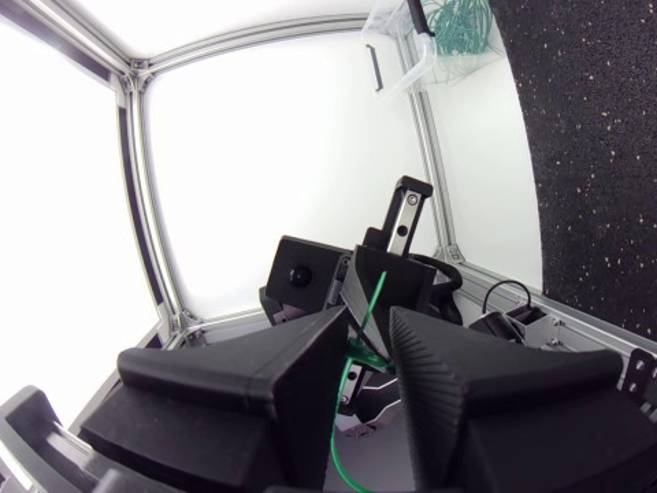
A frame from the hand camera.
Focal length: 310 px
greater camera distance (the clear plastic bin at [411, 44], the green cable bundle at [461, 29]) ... The clear plastic bin
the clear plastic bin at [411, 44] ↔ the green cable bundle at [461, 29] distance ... 34.2cm
